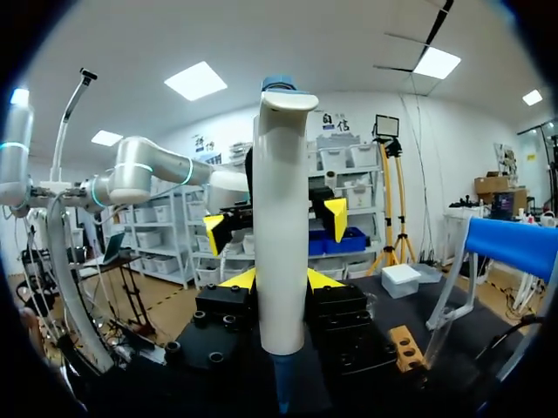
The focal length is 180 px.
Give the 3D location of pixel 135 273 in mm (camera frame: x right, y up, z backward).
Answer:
(-2859, -1356, -2540)

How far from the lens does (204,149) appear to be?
2658 mm

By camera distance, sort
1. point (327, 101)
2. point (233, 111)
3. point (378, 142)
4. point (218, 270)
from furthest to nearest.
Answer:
point (233, 111)
point (327, 101)
point (218, 270)
point (378, 142)

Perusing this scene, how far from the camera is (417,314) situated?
0.33 m

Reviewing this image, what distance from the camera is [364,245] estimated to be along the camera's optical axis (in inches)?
66.06

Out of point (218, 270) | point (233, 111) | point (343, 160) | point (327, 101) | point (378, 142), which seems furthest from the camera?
point (233, 111)

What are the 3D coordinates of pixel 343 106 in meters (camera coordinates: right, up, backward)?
(0.853, 1.364, -2.237)

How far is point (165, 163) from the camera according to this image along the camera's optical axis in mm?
474

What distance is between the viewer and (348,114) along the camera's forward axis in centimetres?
222.6

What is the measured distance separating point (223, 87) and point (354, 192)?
6.558ft

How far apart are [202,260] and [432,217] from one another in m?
3.45

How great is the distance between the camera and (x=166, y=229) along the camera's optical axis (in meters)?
2.80

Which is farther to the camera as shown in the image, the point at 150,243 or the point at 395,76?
the point at 150,243

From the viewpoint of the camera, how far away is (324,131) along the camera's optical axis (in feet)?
7.52

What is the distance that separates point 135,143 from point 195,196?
2.37m

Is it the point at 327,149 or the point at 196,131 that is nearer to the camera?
the point at 327,149

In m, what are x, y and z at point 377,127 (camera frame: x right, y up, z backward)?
(0.885, 0.705, -1.439)

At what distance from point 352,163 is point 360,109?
1.05 m

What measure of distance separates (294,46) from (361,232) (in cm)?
213.6

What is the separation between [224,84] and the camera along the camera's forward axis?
1.85 m

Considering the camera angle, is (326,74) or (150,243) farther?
(150,243)

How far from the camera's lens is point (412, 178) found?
6.733ft

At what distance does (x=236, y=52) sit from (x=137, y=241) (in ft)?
10.59
